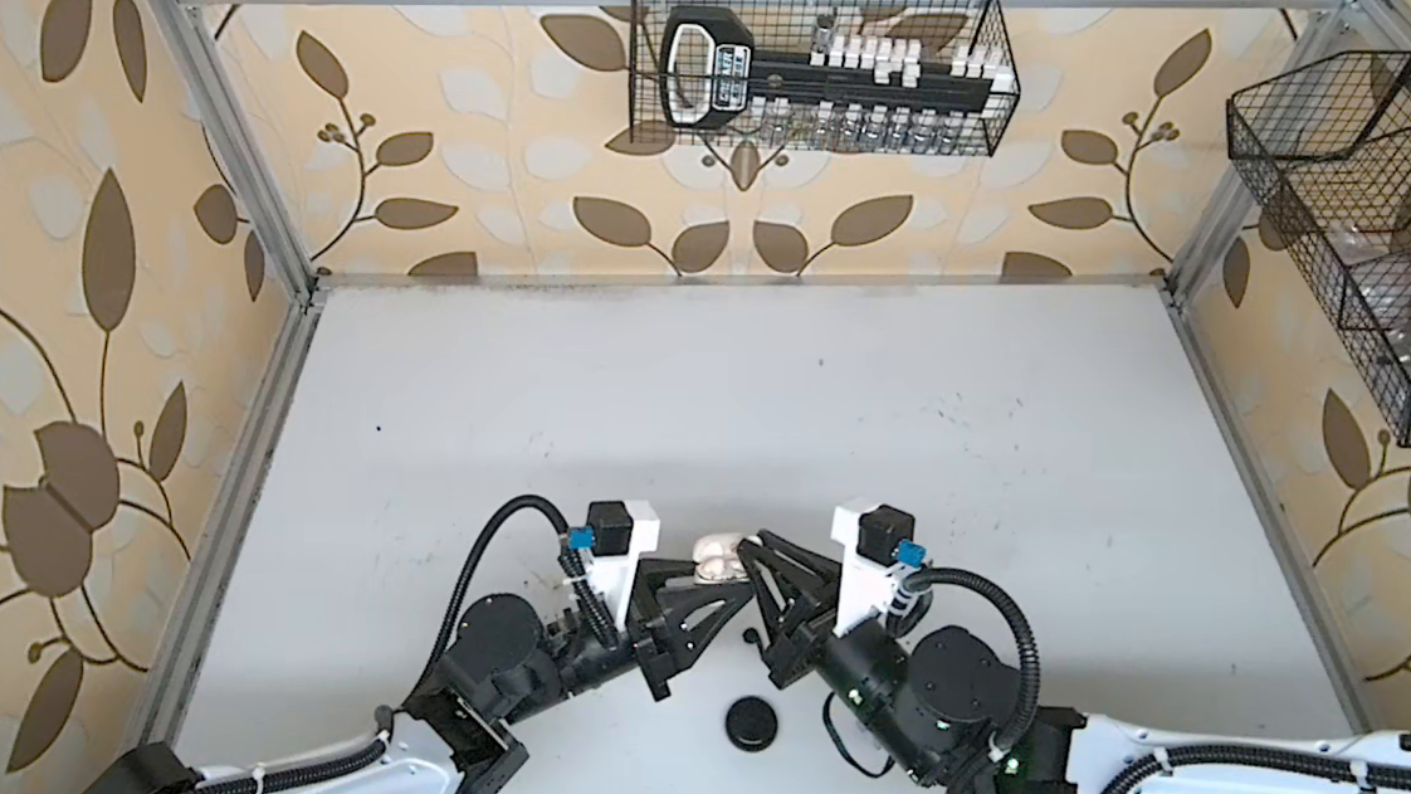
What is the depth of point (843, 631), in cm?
62.9
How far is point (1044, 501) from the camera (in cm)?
104.6
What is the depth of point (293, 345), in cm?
123.1
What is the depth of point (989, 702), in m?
0.540
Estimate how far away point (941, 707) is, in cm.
53.6
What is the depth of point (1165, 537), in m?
0.990
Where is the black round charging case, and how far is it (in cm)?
(751, 724), 84.8 cm
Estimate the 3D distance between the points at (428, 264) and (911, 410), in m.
0.663
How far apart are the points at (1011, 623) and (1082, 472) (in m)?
0.595
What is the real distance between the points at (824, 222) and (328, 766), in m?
0.871
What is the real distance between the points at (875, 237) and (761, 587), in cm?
64.5
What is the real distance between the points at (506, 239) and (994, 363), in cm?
64.0
